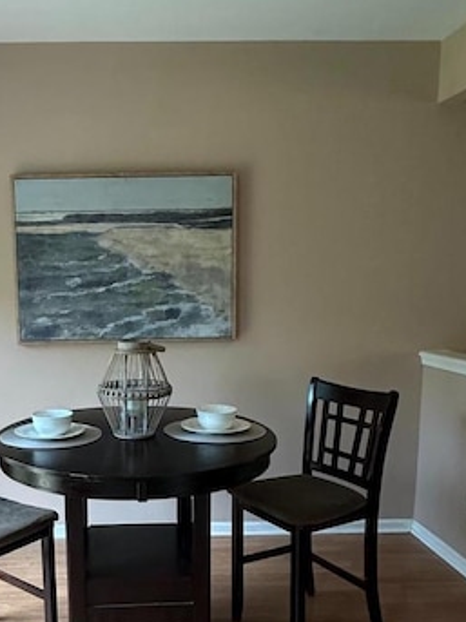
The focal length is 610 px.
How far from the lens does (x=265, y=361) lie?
130 inches

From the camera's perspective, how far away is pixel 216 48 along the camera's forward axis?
128 inches

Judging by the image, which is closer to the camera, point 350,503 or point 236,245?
point 350,503

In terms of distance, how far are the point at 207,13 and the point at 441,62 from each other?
1264 mm

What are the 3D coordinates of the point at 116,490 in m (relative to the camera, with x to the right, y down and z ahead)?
(-0.34, 0.53, 1.69)

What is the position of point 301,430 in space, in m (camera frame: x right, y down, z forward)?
(0.34, 0.67, 3.38)

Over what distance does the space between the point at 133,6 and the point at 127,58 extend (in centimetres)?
40

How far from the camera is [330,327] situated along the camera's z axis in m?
3.38

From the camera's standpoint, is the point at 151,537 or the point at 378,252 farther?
the point at 378,252

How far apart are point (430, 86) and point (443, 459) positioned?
1880mm

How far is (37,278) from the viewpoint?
9.92 ft

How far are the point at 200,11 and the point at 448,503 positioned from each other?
260cm

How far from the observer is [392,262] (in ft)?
11.2

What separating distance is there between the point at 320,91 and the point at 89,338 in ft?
5.57

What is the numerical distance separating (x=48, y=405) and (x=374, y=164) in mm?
2090

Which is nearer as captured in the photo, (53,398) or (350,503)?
(350,503)

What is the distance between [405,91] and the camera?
3.43 m

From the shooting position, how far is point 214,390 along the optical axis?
3249 millimetres

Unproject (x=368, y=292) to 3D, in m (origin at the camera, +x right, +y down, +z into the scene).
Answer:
(0.67, -0.06, 3.41)

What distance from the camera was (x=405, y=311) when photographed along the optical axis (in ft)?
11.3

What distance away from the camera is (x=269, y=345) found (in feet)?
10.8
